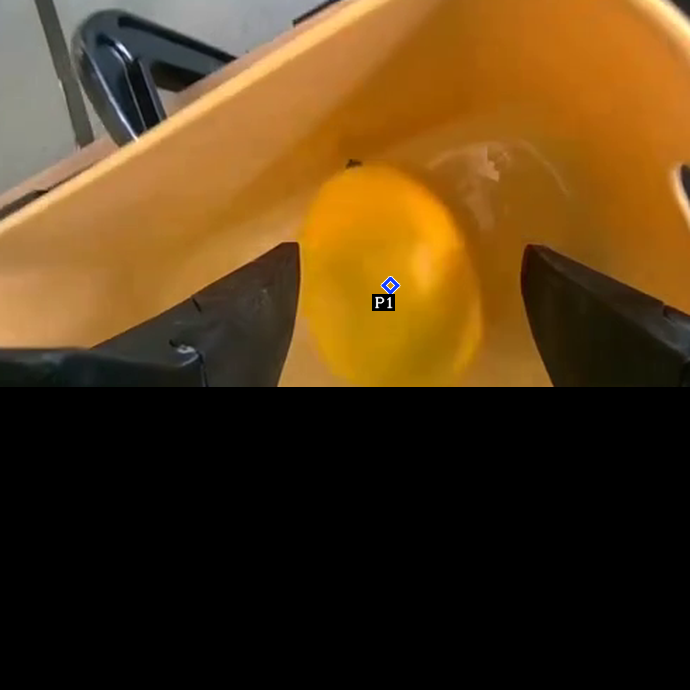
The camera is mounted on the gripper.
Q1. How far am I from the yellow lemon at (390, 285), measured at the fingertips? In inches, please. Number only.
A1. 0.4

